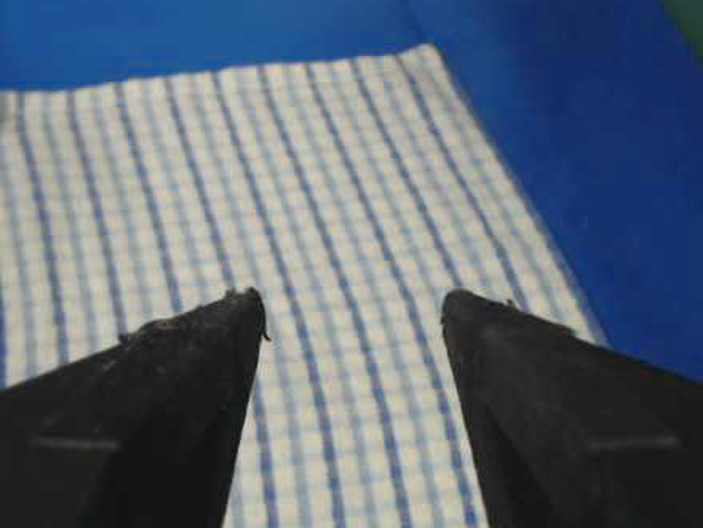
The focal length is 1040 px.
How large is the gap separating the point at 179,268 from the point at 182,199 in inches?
1.76

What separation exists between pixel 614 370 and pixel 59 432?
0.187 feet

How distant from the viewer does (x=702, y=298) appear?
50.0cm

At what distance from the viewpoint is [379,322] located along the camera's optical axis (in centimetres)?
47.6

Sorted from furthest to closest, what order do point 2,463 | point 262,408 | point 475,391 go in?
1. point 262,408
2. point 475,391
3. point 2,463

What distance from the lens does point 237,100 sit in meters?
0.568

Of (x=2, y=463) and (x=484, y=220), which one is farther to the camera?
(x=484, y=220)

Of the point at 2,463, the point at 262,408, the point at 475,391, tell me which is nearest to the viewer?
the point at 2,463

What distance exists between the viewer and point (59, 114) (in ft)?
1.807

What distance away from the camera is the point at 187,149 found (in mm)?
541

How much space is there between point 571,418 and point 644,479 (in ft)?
0.045

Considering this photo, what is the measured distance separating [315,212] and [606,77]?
8.02 inches

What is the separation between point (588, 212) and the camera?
0.533 meters

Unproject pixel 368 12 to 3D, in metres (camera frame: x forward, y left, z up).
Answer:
(0.628, -0.010, 0.152)

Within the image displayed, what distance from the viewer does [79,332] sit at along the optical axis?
46.0 centimetres

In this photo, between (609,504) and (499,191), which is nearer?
(609,504)

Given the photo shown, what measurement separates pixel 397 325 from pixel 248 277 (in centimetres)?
7.4

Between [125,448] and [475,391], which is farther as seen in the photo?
[475,391]

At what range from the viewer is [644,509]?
79 millimetres

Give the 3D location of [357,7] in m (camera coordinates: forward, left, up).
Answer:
(0.631, -0.003, 0.155)

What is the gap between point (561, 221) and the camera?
527 millimetres

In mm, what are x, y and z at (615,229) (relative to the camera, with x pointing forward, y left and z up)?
(526, -134, 17)

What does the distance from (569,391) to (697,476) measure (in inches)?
0.84
